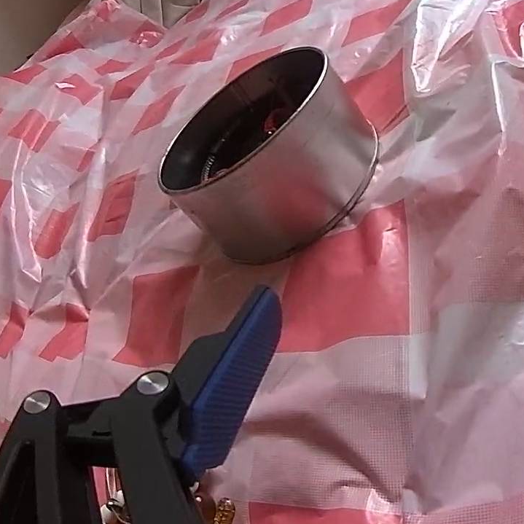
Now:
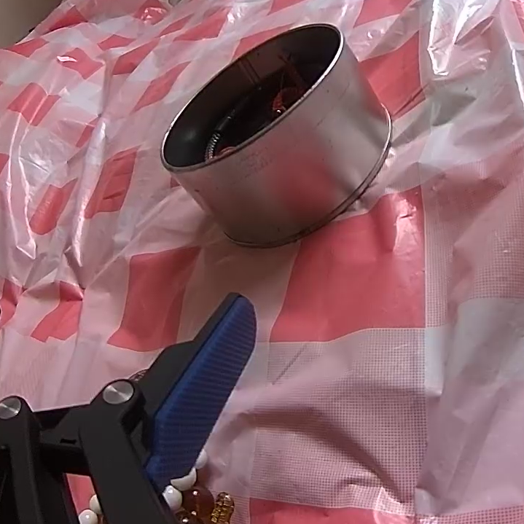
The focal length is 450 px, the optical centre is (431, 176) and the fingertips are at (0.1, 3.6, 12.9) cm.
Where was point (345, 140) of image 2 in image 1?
[332, 158]
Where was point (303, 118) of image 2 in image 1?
[291, 138]
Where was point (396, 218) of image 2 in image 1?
[381, 231]
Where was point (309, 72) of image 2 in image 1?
[299, 92]
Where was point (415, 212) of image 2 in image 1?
[398, 225]
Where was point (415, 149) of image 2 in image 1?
[400, 164]
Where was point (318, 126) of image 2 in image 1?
[305, 145]
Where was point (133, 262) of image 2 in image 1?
[135, 282]
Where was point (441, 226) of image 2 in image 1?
[423, 236]
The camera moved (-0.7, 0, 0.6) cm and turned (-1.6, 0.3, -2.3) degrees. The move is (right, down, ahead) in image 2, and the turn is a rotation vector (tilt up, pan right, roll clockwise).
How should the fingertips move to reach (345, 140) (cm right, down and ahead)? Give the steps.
In image 1: (332, 158)
Lens distortion: small
Corrected for the turn = (332, 158) rotated by (1.6, -0.3, 2.3) degrees = (330, 141)
Parallax in x = 330 − 345 = -15 px
Pixels from centre = 330 − 431 = -101 px
Depth = (focal length × move right − pixels from centre × move ahead) ÷ parallax = (450 × (-0.7) − (-101) × 0.6) ÷ (-15) = (-315 − (-60.6)) ÷ (-15) = -254.4 ÷ (-15) = 17.0 cm
Right of the camera = (x − centre x) × depth ÷ focal length = (345 − 431) × 17.0 ÷ 450 = -3.2 cm
Down from the camera = (y − centre y) × depth ÷ focal length = (140 − 176) × 17.0 ÷ 450 = -1.4 cm
Offset = (right, down, depth) − fingertips = (-3.2, -1.4, 17.0) − (0.1, 3.6, 12.9) = (-3.3, -5.0, 4.1) cm
Is that point where the fingertips would close? no
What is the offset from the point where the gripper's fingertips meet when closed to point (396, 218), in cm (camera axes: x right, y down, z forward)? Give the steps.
In image 1: (381, 231)
Lens distortion: small
Corrected for the turn = (381, 231) rotated by (1.6, -0.3, 2.3) degrees = (377, 216)
Parallax in x = 377 − 396 = -19 px
Pixels from centre = 377 − 431 = -54 px
Depth = (focal length × move right − pixels from centre × move ahead) ÷ parallax = (450 × (-0.7) − (-54) × 0.6) ÷ (-19) = (-315 − (-32.4)) ÷ (-19) = -282.6 ÷ (-19) = 14.9 cm
Right of the camera = (x − centre x) × depth ÷ focal length = (396 − 431) × 14.9 ÷ 450 = -1.2 cm
Down from the camera = (y − centre y) × depth ÷ focal length = (218 − 176) × 14.9 ÷ 450 = 1.4 cm
Offset = (right, down, depth) − fingertips = (-1.2, 1.4, 14.9) − (0.1, 3.6, 12.9) = (-1.3, -2.2, 2.0) cm
Is that point where the fingertips would close? no
